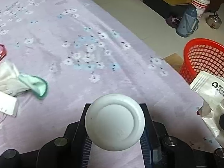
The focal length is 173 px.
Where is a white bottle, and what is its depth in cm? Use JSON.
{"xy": [114, 122], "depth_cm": 7.9}
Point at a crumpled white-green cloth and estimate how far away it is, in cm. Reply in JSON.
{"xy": [19, 80], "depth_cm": 23.4}
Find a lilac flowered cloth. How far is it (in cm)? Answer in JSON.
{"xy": [67, 34], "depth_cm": 41.5}
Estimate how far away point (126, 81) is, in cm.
33.4
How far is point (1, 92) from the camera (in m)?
0.238
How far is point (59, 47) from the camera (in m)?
0.377
